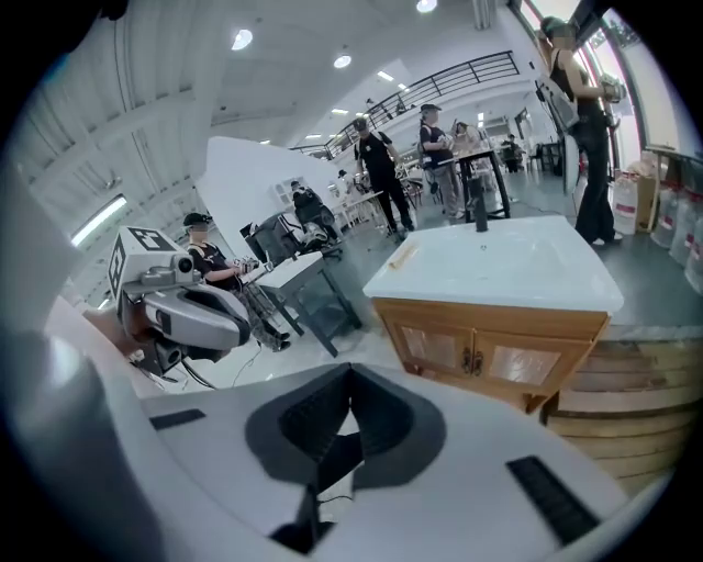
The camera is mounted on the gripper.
Okay, point (470, 349) versus point (266, 222): which one's closer to the camera?
=> point (470, 349)
Is point (441, 337) more distant from the camera than 20 centimeters?
=> yes
Work out which of point (350, 396) and point (409, 246) is closer to the camera.
=> point (350, 396)
Could you check which is nearer to the camera, point (466, 310) or point (260, 357)?
=> point (466, 310)
Distance between point (260, 357) and point (266, 222) please
=> around 196.4 centimeters
Estimate the real-world distance between point (350, 396) and point (466, 310).
=> around 33.3 centimeters
